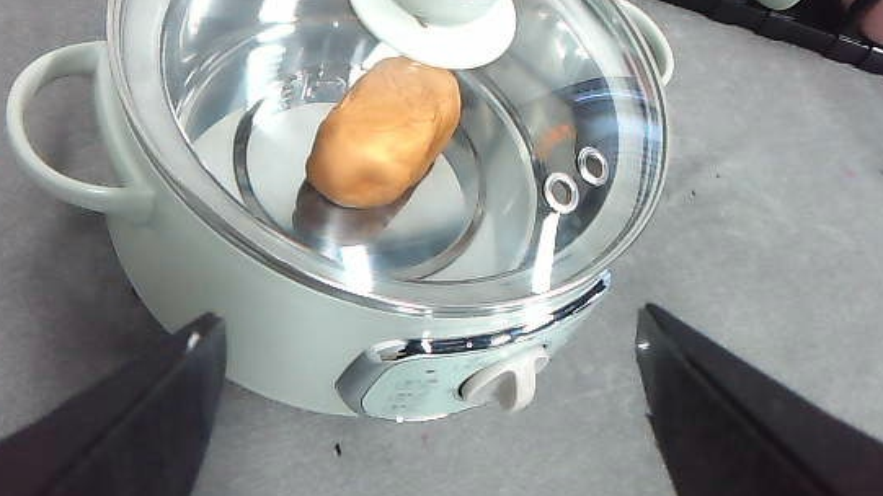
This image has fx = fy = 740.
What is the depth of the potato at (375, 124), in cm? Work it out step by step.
Actual span ≈ 5.2 cm
Opposite edges: (342, 98), (428, 167)
Apparent span = sqrt((428 - 342)^2 + (167 - 98)^2) = 110 px
Depth = focal length * actual span / apparent span = 740 * 5.2 / 110 = 35.0 cm
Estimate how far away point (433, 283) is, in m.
0.26
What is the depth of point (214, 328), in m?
0.12
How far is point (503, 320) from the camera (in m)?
0.26
